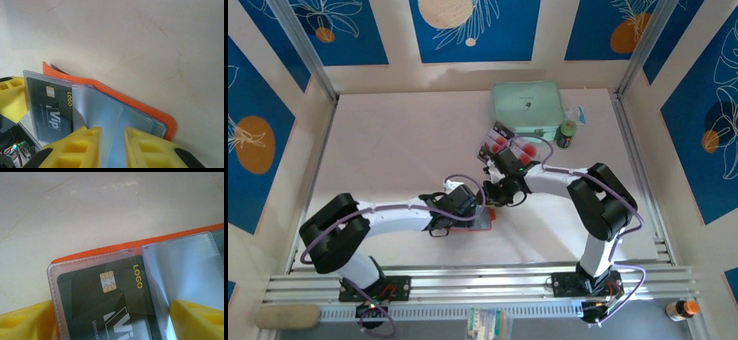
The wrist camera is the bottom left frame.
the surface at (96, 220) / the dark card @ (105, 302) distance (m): 0.06
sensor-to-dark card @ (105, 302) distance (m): 0.08
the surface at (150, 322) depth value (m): 0.09
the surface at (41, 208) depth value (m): 0.10
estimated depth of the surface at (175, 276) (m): 0.10
